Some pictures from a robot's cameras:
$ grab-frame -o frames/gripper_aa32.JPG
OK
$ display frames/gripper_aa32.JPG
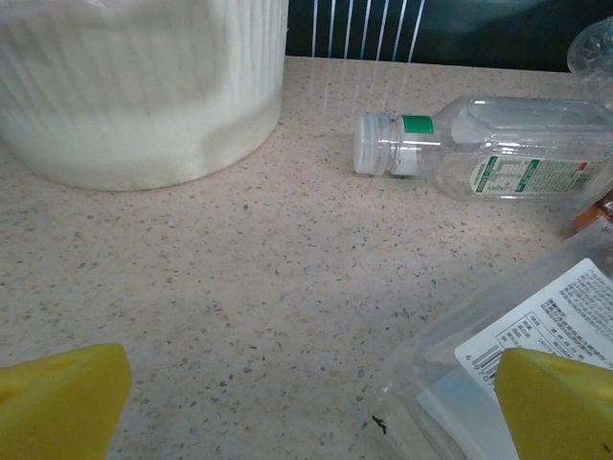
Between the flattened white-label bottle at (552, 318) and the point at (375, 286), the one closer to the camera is the flattened white-label bottle at (552, 318).
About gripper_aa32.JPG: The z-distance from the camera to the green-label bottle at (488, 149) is 23.1 centimeters.
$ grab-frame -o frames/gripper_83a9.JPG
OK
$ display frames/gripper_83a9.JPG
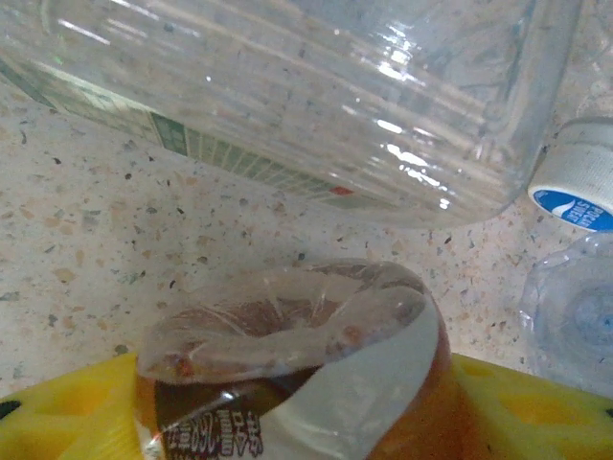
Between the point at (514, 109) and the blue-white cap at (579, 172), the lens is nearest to the blue-white cap at (579, 172).
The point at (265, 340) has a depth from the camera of 6.0 centimeters.
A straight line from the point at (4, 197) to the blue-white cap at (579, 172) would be 14.8 centimeters long.
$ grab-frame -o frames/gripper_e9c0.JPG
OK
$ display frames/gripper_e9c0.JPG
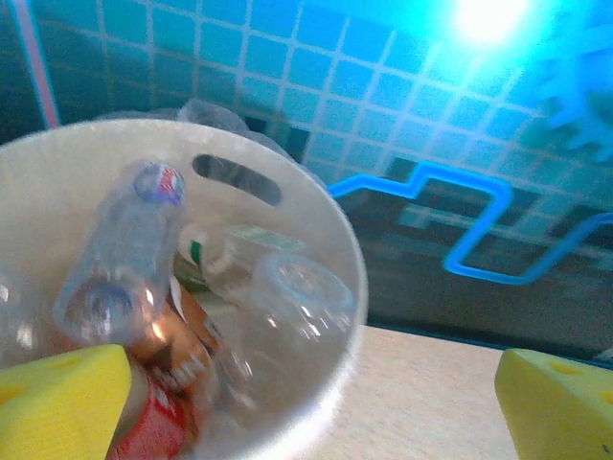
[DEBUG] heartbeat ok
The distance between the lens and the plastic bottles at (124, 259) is 22.2 centimeters.
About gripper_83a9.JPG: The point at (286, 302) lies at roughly 8.0 centimeters from the camera.
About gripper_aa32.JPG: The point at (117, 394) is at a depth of 9.1 centimeters.
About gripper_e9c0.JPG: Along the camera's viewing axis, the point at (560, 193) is 39.6 centimeters out.
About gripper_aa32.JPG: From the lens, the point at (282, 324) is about 19.1 centimeters away.
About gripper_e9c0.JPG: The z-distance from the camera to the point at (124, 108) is 34.7 centimeters.
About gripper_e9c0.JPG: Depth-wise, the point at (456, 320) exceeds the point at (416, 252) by 11.1 centimeters.
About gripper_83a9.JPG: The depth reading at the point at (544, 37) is 13.3 centimeters.
